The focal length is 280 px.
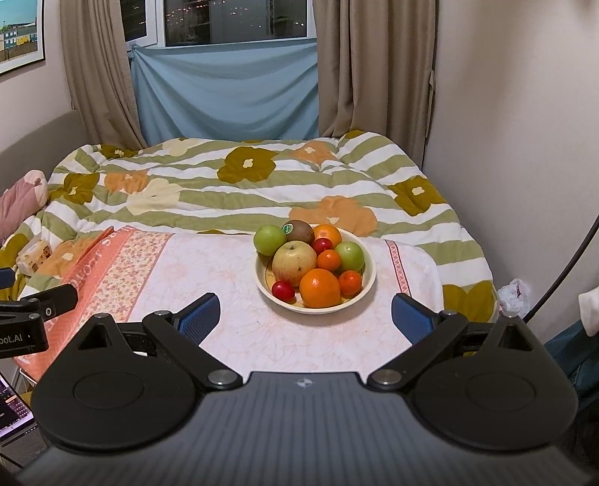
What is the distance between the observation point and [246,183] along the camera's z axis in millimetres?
1056

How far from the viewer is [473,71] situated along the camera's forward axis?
89.1cm

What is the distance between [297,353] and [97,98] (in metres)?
1.803

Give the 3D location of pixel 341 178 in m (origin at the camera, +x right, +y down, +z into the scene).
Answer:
(0.145, -0.202, 1.037)

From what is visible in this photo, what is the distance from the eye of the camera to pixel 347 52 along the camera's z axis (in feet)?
3.636

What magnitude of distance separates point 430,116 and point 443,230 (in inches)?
35.27

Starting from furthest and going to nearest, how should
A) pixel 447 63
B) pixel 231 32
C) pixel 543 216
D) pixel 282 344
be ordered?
pixel 231 32 → pixel 447 63 → pixel 543 216 → pixel 282 344

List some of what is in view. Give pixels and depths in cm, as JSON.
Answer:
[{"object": "large yellow apple", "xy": [294, 264], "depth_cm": 41.3}, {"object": "wall", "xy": [524, 150], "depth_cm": 69.8}, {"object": "kiwi", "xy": [298, 232], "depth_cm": 46.6}, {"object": "cream bowl", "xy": [357, 298], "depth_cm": 39.0}, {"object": "pink floral cloth", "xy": [210, 269], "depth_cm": 48.0}]

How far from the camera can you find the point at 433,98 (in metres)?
1.285

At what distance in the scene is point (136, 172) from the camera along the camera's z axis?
1134 millimetres

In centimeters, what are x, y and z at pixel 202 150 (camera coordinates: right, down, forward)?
(-49.1, -39.6, 125.7)

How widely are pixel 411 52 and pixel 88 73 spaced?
187.0 cm

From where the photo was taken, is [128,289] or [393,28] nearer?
[128,289]

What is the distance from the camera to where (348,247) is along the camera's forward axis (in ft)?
1.456

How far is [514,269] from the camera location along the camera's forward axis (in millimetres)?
798

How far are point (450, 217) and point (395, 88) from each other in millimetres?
857

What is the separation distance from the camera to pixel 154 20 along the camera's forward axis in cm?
112.6

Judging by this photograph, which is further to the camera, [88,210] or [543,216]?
[88,210]
